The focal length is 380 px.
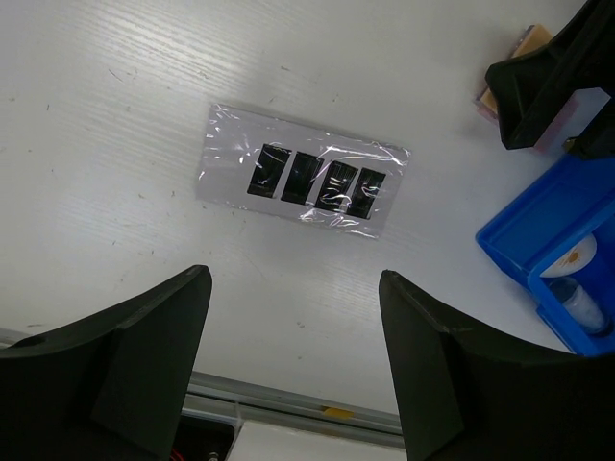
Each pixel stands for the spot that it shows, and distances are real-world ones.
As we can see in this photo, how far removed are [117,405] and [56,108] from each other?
11.03 inches

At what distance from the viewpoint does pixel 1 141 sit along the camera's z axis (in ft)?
0.93

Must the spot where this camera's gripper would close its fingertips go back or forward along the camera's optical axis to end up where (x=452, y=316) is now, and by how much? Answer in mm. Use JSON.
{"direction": "back", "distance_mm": 55}

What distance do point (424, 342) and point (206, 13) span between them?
0.28 metres

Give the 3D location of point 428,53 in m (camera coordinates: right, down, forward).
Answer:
(0.096, -0.145, 0.299)

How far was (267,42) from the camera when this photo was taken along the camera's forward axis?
282 mm

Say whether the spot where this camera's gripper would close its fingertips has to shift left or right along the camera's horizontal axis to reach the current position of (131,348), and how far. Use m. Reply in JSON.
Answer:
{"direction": "left", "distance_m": 0.034}

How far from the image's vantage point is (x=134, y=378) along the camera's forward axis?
87 mm

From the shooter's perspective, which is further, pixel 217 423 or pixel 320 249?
pixel 217 423

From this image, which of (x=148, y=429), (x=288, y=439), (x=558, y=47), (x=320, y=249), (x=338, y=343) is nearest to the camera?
(x=148, y=429)

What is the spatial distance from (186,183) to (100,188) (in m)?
0.07

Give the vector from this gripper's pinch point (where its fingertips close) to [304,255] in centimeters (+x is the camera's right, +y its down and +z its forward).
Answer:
(0.3, 0.3, 19.9)

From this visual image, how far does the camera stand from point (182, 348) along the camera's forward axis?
119 mm

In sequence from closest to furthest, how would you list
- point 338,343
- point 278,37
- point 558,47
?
point 558,47 → point 278,37 → point 338,343

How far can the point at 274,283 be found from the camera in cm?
35.5

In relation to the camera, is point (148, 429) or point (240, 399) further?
point (240, 399)

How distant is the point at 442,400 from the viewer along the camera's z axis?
81mm

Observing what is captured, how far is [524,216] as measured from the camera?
1.097 feet

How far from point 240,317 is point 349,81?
0.23m

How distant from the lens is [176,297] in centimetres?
11.4

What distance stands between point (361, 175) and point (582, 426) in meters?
0.29

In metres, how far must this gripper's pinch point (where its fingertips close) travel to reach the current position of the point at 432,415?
0.08

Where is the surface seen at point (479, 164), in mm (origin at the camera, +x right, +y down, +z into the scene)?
(155, -63, 339)

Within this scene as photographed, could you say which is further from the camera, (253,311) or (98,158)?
(253,311)

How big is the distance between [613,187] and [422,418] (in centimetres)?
28.8

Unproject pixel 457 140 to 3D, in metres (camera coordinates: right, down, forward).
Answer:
(0.132, -0.082, 0.329)

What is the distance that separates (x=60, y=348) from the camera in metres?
0.07
